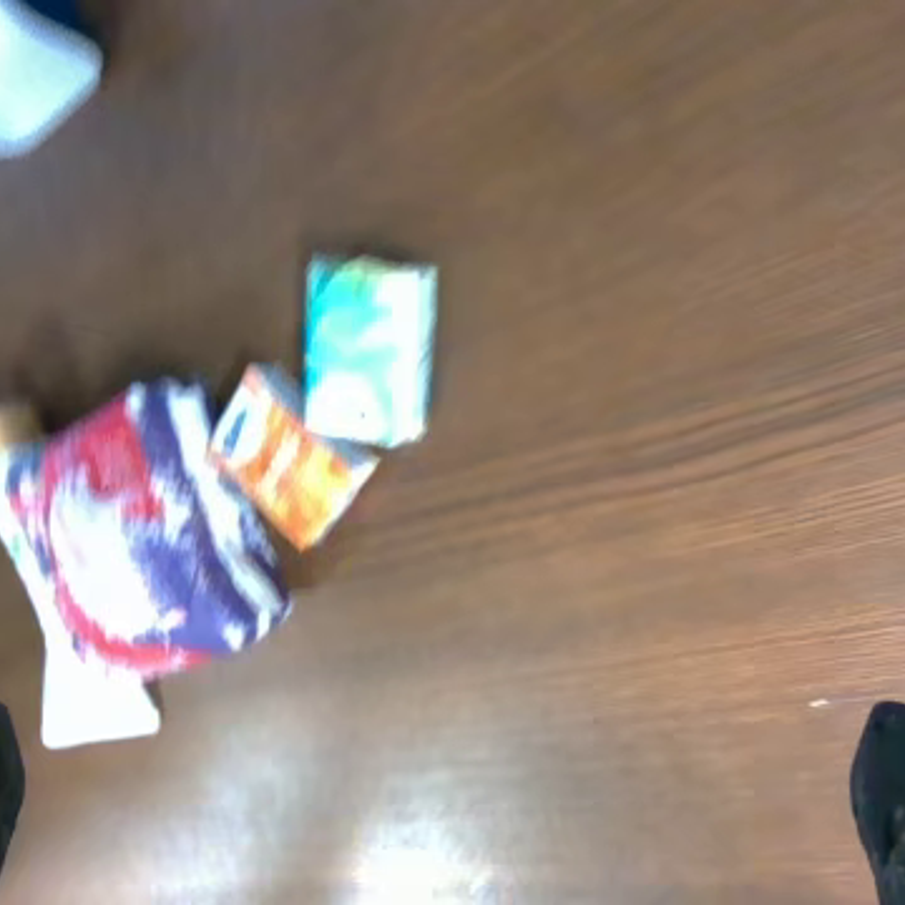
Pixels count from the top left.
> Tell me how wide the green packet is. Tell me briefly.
Approximately 5.5 centimeters.
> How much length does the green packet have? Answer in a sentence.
That's around 7.8 centimeters.
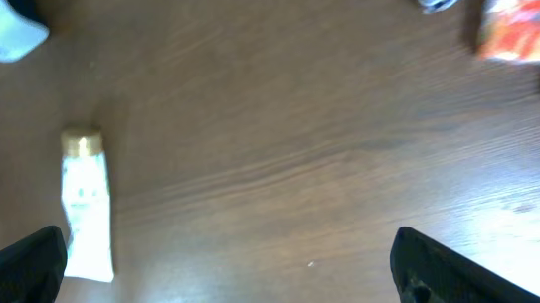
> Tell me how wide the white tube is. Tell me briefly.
Approximately 5.9 centimeters.
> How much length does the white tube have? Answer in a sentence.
That's around 21.0 centimeters.
